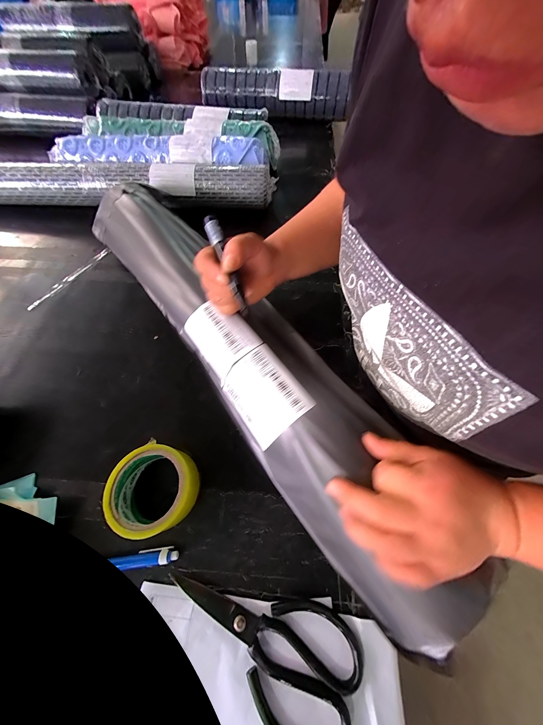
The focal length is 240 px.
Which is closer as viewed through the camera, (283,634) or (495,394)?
(495,394)

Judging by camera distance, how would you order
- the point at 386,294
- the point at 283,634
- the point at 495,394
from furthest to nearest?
the point at 283,634
the point at 386,294
the point at 495,394

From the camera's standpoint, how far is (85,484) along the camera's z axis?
323 mm

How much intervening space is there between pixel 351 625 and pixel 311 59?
6.595 ft

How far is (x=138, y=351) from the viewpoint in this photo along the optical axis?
413 mm

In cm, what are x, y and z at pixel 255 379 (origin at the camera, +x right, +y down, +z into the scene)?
(-1.9, 2.1, 28.6)

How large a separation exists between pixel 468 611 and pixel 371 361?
232 millimetres

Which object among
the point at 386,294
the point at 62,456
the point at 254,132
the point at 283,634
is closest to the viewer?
the point at 386,294

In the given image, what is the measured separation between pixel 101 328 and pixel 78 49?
0.909 meters

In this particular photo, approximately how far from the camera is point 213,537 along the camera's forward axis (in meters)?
0.289

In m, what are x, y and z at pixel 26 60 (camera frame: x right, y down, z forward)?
(-0.719, -0.885, 0.700)

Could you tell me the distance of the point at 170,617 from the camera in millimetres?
261

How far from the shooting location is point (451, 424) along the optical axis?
180 millimetres

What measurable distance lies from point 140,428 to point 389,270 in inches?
14.79

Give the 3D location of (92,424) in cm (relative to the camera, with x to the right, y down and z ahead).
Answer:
(-27.0, 9.4, 36.0)

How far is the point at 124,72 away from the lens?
2.709ft

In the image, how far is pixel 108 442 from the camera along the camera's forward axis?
1.151ft

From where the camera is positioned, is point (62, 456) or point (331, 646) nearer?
point (331, 646)

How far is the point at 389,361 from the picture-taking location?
0.220 m

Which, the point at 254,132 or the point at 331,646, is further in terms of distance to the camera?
the point at 254,132

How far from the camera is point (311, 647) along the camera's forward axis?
0.827ft

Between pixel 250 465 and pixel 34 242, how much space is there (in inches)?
27.48

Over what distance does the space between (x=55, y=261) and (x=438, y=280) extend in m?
0.694
